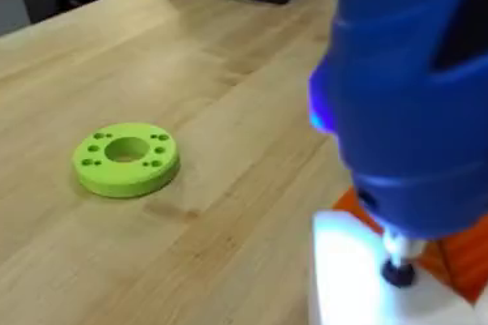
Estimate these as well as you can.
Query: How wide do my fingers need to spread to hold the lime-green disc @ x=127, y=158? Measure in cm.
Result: 8 cm.
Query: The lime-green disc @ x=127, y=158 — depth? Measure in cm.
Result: 44 cm.
